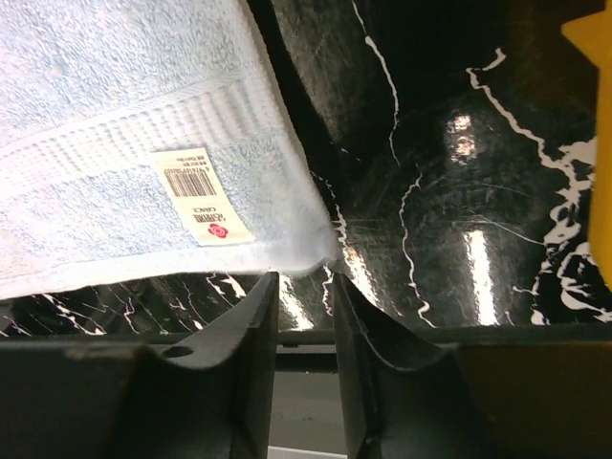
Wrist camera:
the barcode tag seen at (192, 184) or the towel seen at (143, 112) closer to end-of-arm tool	the barcode tag
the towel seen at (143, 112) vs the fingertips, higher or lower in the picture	higher
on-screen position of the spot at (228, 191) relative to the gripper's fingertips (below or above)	above
